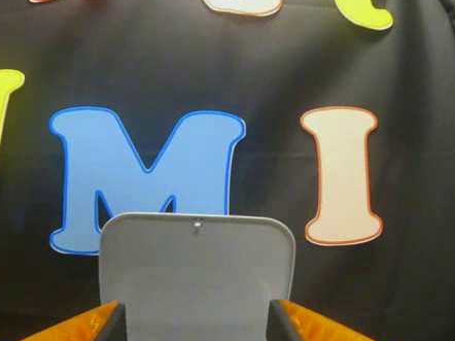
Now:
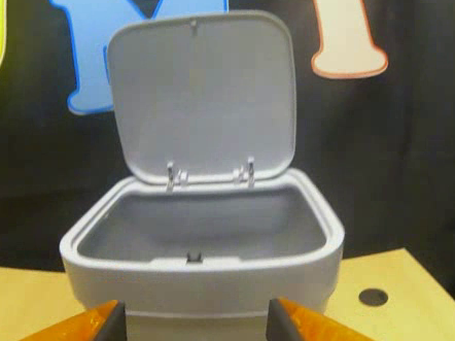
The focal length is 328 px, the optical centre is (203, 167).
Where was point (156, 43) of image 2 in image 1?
[157, 234]
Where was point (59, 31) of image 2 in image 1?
[53, 162]
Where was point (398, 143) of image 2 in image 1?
[381, 303]
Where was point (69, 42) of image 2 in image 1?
[62, 177]
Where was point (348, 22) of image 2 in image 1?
[349, 185]
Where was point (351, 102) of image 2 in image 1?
[339, 266]
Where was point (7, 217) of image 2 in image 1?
out of view
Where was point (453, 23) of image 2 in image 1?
[452, 175]
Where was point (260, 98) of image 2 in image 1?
[253, 297]
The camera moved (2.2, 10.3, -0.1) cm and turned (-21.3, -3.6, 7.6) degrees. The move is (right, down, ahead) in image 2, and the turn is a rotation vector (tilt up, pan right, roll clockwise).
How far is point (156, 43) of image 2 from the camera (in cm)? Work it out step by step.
In image 1: (157, 234)
Lens distortion: too large to triangulate
Estimated depth ≈ 30.5 cm
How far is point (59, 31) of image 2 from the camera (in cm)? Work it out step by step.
In image 1: (53, 162)
Lens distortion: too large to triangulate
Estimated depth ≈ 51.9 cm
